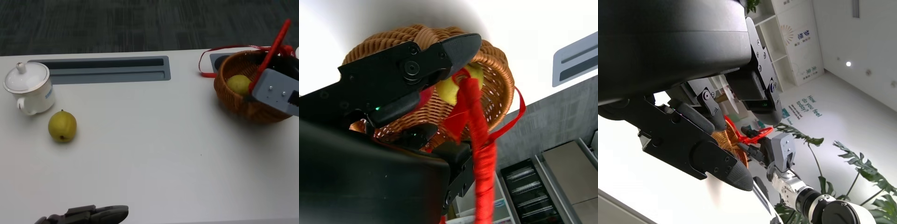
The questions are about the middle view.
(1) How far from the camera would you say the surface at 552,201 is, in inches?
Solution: Estimated at 88.4 in.
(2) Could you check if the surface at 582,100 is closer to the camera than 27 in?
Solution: No.
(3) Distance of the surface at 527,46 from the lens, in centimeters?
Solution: Roughly 25.8 cm from the viewpoint.
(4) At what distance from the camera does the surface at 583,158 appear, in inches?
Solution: Close to 85.0 in.
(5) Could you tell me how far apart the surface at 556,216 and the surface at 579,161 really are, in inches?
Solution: 28.3 in or so.
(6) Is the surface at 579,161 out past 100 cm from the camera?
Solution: Yes.
